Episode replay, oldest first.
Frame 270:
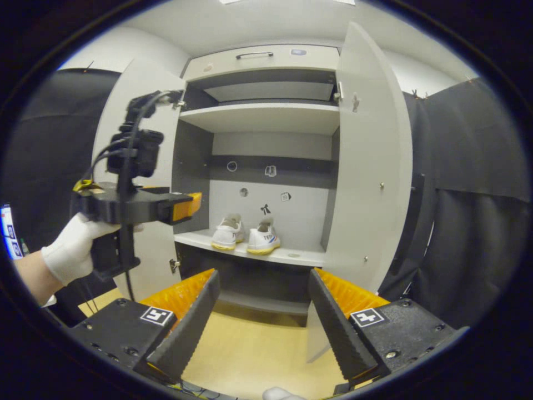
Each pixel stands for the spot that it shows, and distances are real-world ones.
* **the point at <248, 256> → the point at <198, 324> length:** 40.9 centimeters
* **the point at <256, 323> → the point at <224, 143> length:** 81.7 centimeters
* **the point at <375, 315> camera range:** 6.1 centimeters
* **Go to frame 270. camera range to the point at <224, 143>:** 71.4 centimeters
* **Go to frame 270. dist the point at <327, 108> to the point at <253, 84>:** 31.5 centimeters
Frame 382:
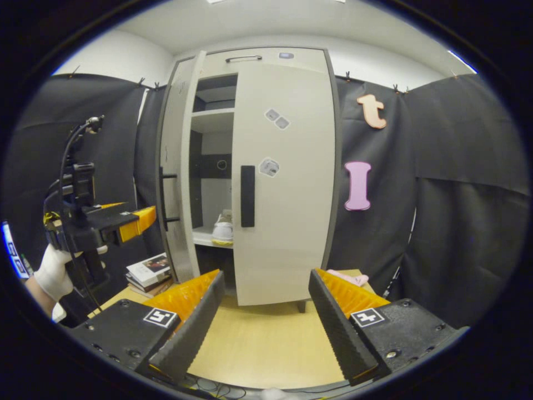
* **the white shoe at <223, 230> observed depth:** 50.6 centimeters
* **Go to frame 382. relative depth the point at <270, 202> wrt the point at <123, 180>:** -39.6 centimeters
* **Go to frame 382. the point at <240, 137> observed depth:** 40.6 centimeters
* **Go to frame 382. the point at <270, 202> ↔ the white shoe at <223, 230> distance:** 17.8 centimeters
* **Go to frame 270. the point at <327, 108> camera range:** 36.9 centimeters
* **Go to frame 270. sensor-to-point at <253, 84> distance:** 50.4 centimeters
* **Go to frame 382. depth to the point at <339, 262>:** 103.2 centimeters
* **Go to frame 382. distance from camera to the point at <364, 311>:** 6.8 centimeters
